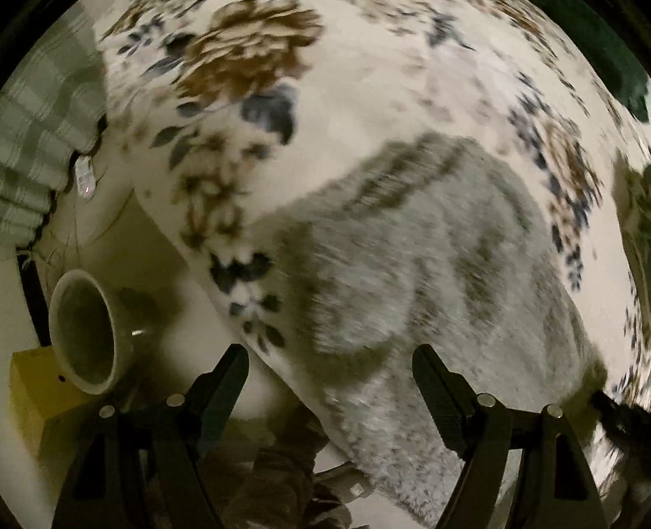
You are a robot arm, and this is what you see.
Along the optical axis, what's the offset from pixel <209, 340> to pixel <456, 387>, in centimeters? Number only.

-46.2

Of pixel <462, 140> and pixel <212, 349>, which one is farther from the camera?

pixel <212, 349>

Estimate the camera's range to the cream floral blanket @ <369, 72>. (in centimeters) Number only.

17.7

